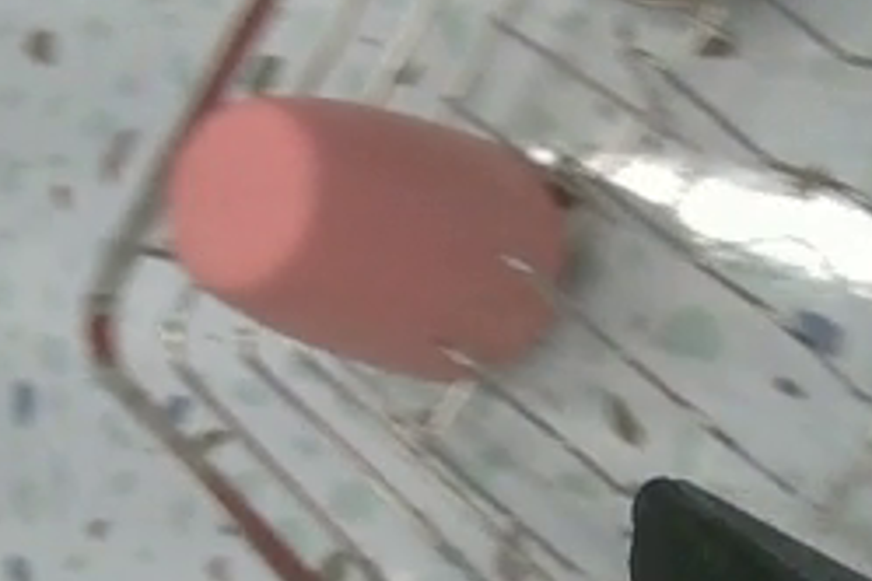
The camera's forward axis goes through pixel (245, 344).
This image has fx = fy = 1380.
> Along the camera axes (x right, y down, z forward), how far is the pink cup from the camera in each direction? Give signed values in m.
[0.031, -0.028, 0.350]
